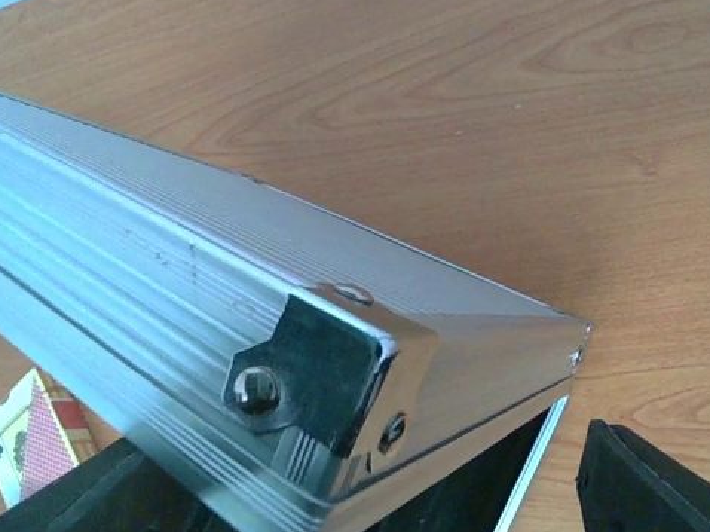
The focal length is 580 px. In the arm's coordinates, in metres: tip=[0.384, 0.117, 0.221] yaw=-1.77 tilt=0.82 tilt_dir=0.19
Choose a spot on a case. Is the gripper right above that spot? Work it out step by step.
Case: at (196, 294)
Where the gripper would land: (381, 455)
Gap right in the image ≈ -0.016 m
Gap up in the image ≈ 0.021 m
Image right, in the arm's axes = (cos(yaw), sin(yaw)) = (cos(-1.77), sin(-1.77)) = (-0.198, -0.980)
Image up, in the arm's axes = (-sin(yaw), cos(yaw)) = (0.980, -0.198)
Move = gap right * image right + gap up * image up = -0.016 * (-0.198, -0.980) + 0.021 * (0.980, -0.198) = (0.024, 0.012) m
Goal = tip + move = (0.384, 0.117) + (0.024, 0.012) = (0.408, 0.129) m
Length of the move = sqrt(0.024^2 + 0.012^2) = 0.027 m
Lined up (within 0.02 m)? 0.027 >= 0.02, so no
